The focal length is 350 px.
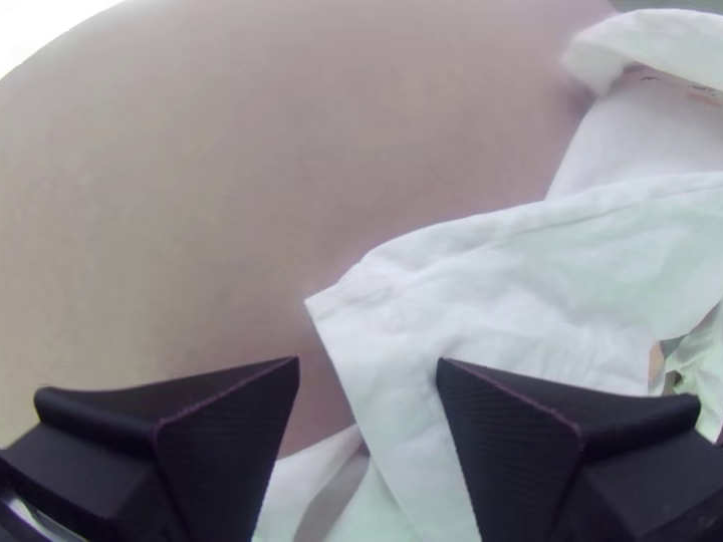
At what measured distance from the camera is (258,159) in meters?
0.148

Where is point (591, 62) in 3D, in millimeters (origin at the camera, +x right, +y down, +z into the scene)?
(178, -163, 188)

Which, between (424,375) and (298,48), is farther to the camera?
(298,48)

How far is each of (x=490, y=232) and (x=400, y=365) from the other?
0.065 meters

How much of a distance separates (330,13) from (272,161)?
0.374ft

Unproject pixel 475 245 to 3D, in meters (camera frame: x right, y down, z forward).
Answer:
(0.045, -0.010, 0.131)

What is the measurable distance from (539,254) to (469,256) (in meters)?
0.032

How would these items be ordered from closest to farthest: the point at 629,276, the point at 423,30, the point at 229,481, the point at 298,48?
the point at 229,481 → the point at 629,276 → the point at 298,48 → the point at 423,30

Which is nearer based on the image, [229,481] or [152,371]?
[229,481]

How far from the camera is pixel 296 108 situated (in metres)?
0.156

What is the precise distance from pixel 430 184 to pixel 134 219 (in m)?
0.144

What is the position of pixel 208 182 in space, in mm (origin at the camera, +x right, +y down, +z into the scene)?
(-68, -40, 140)

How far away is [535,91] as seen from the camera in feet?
0.691

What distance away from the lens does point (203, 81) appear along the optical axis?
0.145 meters

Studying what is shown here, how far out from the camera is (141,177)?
0.131 meters

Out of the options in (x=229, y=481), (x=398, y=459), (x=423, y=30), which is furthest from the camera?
(x=423, y=30)

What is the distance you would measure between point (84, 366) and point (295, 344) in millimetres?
100

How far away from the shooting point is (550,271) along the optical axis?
0.129 meters

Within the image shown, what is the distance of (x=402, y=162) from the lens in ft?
0.551

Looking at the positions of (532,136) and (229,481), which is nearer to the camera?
(229,481)

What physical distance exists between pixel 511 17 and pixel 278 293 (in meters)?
0.299

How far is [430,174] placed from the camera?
17.1cm

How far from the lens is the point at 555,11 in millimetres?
256
